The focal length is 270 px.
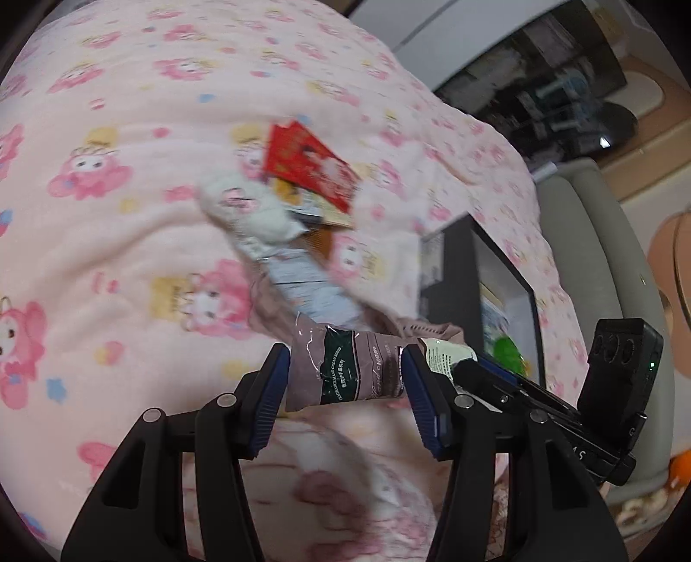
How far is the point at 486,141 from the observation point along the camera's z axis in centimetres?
86.0

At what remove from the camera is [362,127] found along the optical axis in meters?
0.398

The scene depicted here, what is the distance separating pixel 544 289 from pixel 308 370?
789mm

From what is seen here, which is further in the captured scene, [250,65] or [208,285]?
[250,65]

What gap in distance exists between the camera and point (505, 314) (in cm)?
51.9

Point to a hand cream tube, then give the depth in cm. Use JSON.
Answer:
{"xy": [346, 372], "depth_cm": 13.2}

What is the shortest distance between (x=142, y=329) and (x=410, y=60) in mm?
1927

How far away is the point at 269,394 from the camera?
8.8cm

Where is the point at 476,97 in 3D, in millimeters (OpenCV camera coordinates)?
(930, -1303, 1342)

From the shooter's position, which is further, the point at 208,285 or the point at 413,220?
the point at 413,220

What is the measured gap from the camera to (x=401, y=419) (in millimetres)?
256

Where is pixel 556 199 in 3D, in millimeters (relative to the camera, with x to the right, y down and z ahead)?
(1053, -414, 944)

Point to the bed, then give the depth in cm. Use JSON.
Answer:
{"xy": [130, 242], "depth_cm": 16.0}

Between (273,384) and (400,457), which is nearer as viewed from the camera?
(273,384)

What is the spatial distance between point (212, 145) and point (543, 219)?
131.0 centimetres

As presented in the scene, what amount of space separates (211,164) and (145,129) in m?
0.092

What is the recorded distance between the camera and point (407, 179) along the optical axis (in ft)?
1.509

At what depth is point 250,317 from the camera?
0.696 feet

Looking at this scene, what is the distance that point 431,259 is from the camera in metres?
0.411
